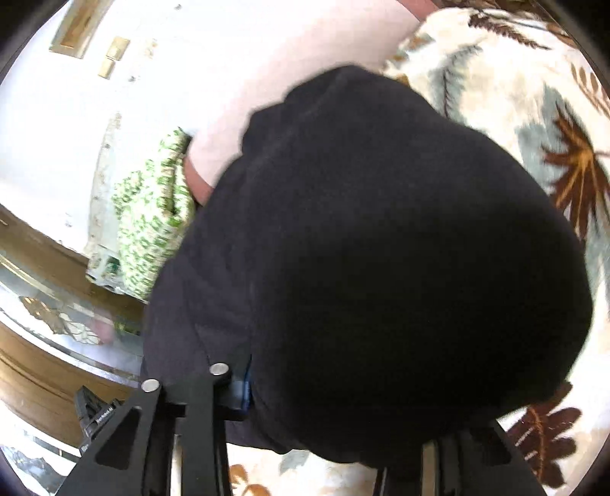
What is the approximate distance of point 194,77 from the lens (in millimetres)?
498

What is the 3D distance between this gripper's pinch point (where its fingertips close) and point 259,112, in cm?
17.4

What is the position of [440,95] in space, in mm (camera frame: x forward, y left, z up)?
(171, -150, 180)

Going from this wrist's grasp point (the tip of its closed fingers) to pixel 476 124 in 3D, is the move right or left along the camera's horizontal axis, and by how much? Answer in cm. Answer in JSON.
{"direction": "right", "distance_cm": 14.9}

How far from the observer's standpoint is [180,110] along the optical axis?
0.57m

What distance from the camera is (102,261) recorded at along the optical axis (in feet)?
2.72

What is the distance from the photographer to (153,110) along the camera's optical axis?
0.55 m

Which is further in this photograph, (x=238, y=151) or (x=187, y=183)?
(x=187, y=183)

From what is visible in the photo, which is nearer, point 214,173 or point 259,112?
point 259,112

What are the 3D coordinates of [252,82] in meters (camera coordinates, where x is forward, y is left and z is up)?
(0.378, 0.104, 0.381)

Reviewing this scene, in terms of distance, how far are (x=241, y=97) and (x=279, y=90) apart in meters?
0.09

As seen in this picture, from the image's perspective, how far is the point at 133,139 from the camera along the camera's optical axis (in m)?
0.60

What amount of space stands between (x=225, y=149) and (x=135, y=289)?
0.59 meters

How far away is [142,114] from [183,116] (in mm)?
171

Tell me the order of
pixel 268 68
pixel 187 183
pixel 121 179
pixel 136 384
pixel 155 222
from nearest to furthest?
1. pixel 268 68
2. pixel 155 222
3. pixel 187 183
4. pixel 121 179
5. pixel 136 384

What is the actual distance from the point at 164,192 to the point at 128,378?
944 millimetres

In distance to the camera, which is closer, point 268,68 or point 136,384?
point 268,68

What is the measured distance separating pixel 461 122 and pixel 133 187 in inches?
37.14

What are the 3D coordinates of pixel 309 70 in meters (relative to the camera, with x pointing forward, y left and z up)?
(0.335, -0.014, 0.368)

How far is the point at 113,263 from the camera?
0.86m

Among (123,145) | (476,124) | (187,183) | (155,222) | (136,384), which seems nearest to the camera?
(476,124)

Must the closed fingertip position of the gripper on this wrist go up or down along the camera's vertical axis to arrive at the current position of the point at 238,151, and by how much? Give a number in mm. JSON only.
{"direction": "up", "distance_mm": 277}

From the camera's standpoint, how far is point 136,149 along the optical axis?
25.10 inches

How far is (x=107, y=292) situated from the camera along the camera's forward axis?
906mm

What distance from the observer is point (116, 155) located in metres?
0.63

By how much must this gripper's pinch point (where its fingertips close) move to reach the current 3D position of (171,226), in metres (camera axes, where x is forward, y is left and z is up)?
(0.360, 0.309, 0.122)

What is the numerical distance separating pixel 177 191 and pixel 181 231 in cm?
10.8
